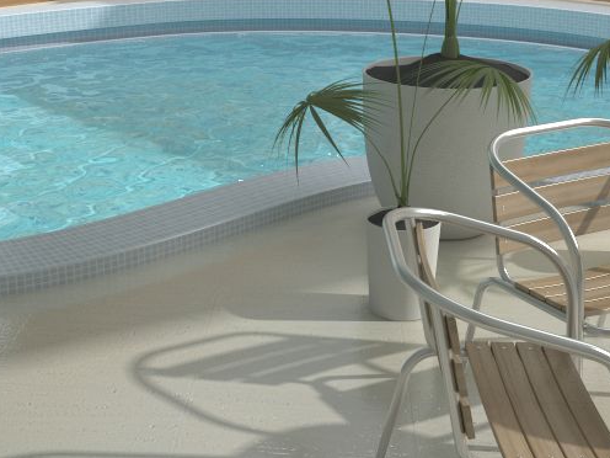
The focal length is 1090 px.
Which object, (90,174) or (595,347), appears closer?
(595,347)

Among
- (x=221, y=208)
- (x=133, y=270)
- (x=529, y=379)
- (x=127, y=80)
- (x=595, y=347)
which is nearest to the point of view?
(x=595, y=347)

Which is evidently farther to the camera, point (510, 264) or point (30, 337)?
point (510, 264)

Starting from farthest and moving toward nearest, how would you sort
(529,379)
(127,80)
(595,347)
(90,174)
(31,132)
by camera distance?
(127,80)
(31,132)
(90,174)
(529,379)
(595,347)

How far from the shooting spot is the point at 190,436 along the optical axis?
2.98 metres

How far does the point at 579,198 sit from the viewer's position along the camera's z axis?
10.6 feet

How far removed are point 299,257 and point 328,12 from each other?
6.50m

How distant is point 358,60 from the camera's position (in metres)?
9.10

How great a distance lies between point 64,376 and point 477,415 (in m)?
1.21

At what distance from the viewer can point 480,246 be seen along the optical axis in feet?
14.3

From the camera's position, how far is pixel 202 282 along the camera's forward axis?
3972mm

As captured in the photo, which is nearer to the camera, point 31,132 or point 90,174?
point 90,174

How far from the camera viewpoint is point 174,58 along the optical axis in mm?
9210

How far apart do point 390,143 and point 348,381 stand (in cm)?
124

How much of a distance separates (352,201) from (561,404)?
8.09ft

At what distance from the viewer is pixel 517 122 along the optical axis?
13.8ft

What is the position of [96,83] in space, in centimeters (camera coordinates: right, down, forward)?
(-161, -113, 829)

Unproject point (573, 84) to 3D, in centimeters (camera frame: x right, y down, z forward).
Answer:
(199, -108, 826)

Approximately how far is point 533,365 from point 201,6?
8151 millimetres

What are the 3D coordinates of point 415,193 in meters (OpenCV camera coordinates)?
(0.42, -0.14, 4.27)

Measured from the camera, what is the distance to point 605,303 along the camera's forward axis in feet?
9.72

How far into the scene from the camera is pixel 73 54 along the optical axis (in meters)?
9.38

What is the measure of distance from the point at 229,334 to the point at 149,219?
95 centimetres
